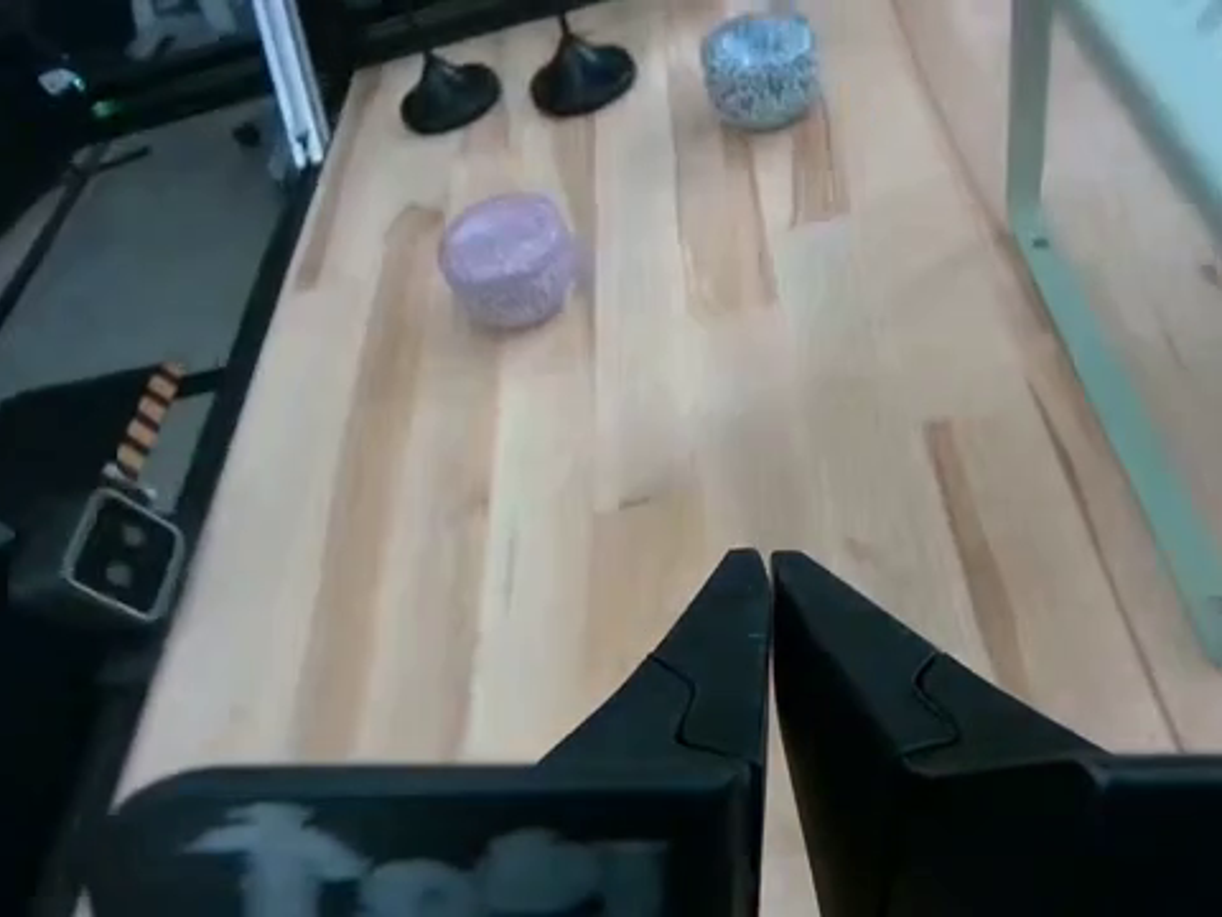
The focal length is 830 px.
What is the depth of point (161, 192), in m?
2.333
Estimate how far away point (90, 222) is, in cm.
232.1
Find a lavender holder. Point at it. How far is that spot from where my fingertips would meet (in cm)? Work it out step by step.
Where the fingertips would meet: at (785, 596), depth ≈ 10.9 cm
Lavender holder: at (512, 258), depth ≈ 37.4 cm
Forward = object depth - fingertip depth = 37.4 - 10.9 = 26.5 cm
Right of the fingertips ≈ -9.7 cm
Down from the fingertips ≈ -10.7 cm
Straight-line distance = √(forward² + right² + down²) = √(26.5² + (-9.7)² + (-10.7)²) = 30.2 cm
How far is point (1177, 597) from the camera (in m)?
0.262
